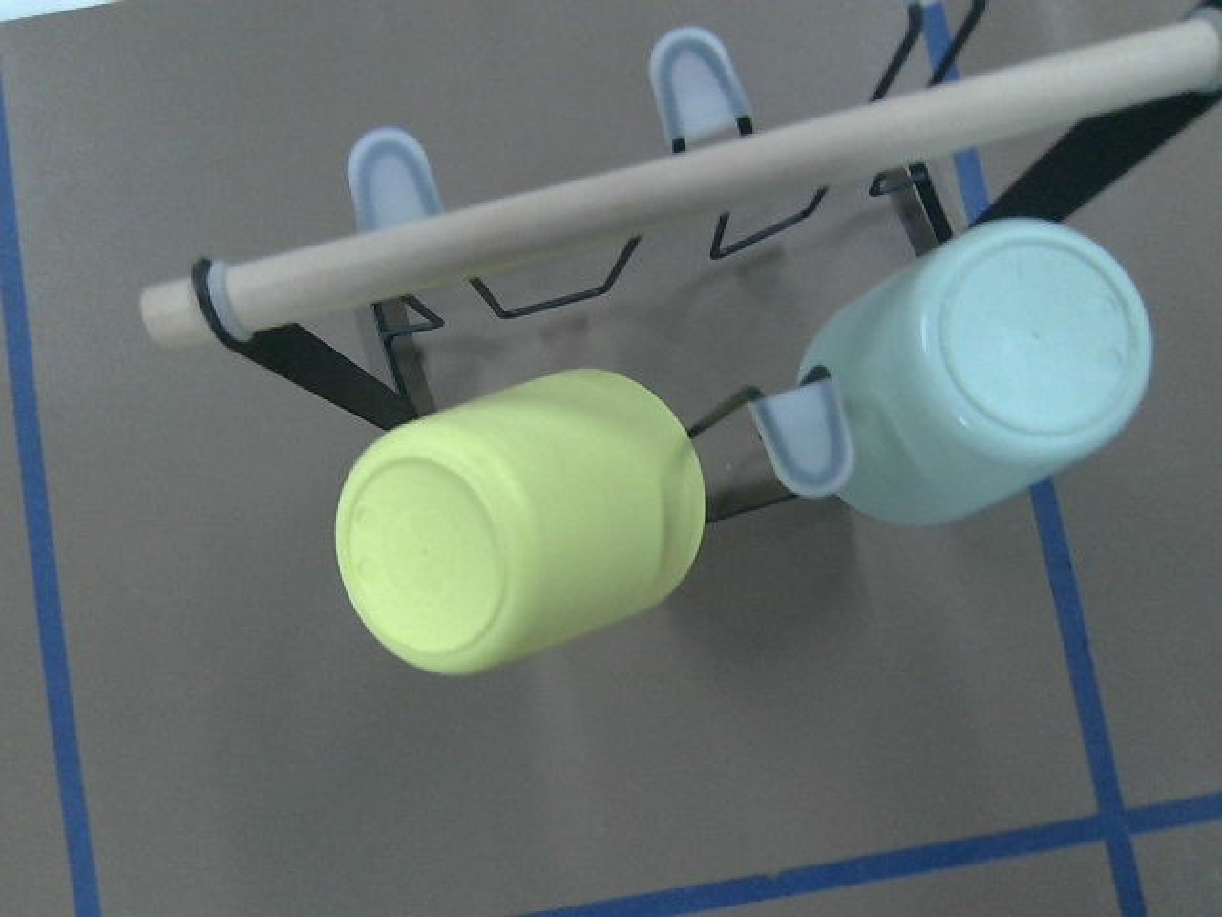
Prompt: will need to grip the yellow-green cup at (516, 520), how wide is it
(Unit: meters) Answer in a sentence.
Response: The real-world width of the yellow-green cup at (516, 520) is close to 0.062 meters.

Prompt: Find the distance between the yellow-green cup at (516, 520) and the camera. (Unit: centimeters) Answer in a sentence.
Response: The camera sees the yellow-green cup at (516, 520) at a depth of 19.7 centimeters.

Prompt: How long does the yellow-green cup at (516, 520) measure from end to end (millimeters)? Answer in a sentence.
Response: Along its longest axis, the yellow-green cup at (516, 520) measures 104 millimeters.

